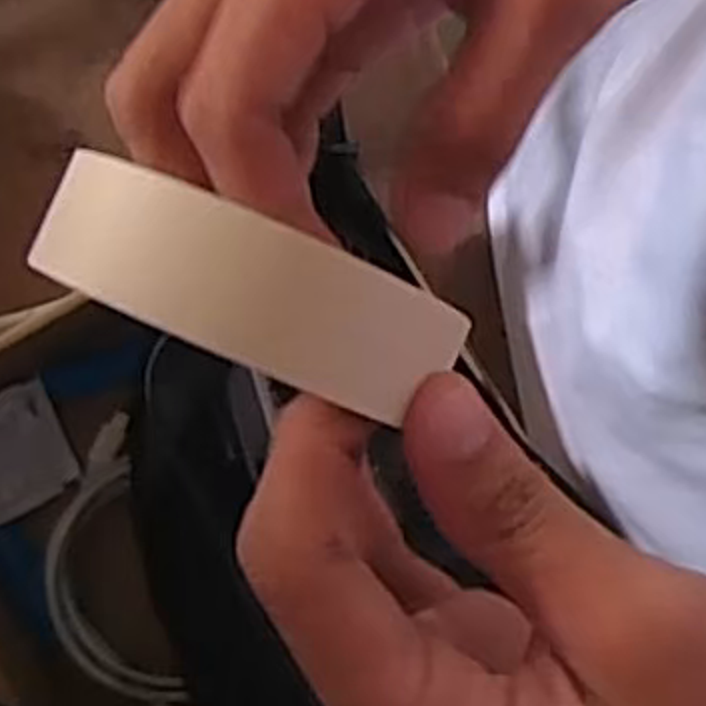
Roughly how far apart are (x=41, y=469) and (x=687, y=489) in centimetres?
24.9

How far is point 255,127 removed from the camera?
22.8 cm

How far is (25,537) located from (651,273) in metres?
0.268

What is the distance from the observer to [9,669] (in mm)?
408

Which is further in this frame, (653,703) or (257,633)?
(257,633)

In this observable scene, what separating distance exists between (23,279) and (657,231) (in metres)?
0.265

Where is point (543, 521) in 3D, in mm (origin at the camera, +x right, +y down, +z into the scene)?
(35, 31, 220)

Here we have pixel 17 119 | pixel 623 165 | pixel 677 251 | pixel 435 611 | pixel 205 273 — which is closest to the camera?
pixel 205 273

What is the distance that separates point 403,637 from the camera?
0.208 m

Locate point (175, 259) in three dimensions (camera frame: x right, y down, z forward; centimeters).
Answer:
(-3.1, -1.6, 19.9)

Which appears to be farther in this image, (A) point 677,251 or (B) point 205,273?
(A) point 677,251

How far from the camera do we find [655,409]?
0.352m

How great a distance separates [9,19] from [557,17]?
0.346 metres

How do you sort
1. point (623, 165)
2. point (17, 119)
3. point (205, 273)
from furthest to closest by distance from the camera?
point (17, 119) → point (623, 165) → point (205, 273)

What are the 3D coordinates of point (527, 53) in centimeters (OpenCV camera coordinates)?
(3.4, -5.9, 22.7)

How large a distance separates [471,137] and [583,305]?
0.531 ft

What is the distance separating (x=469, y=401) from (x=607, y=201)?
0.177 meters

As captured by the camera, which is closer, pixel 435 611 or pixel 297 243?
pixel 297 243

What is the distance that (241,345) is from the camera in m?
0.197

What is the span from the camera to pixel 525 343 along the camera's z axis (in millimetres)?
433

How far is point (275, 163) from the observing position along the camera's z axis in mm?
232

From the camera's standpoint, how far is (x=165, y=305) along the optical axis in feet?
0.653

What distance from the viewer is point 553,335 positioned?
410mm
